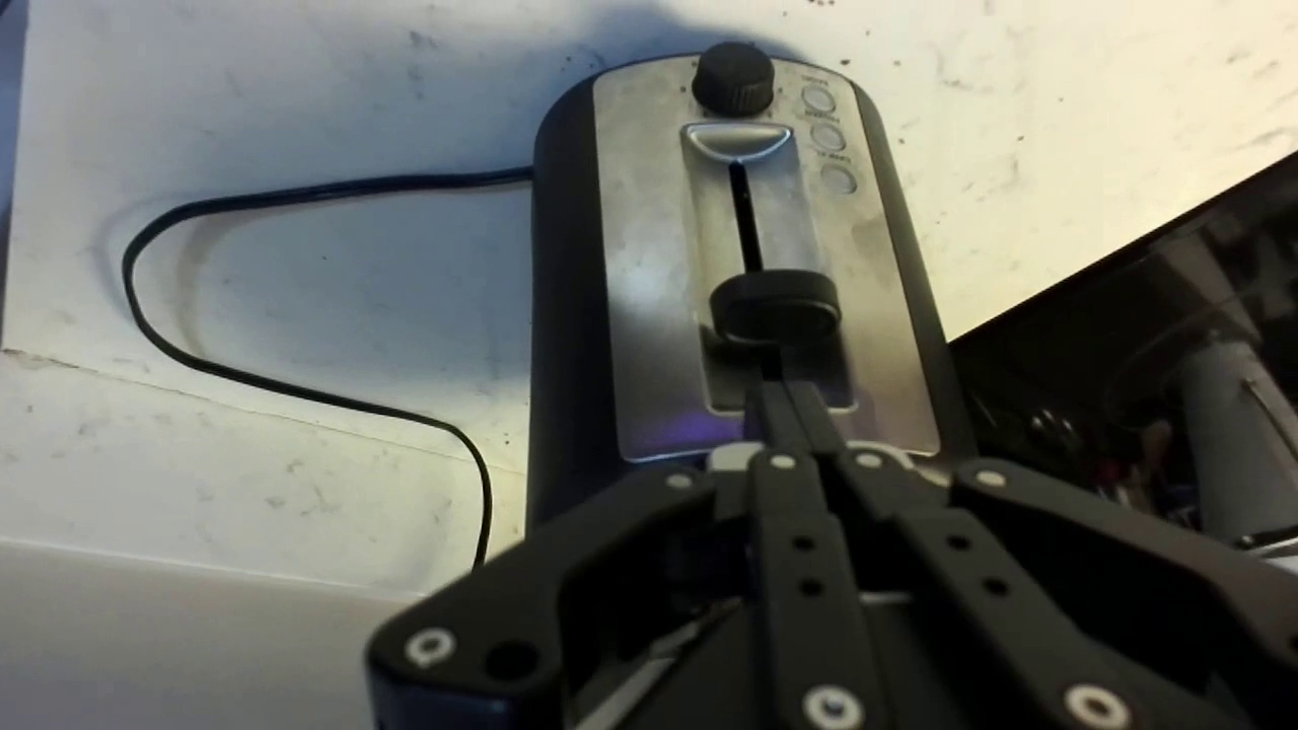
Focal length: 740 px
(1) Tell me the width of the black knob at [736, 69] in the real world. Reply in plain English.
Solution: The black knob at [736, 69] is approximately 3 cm in width.
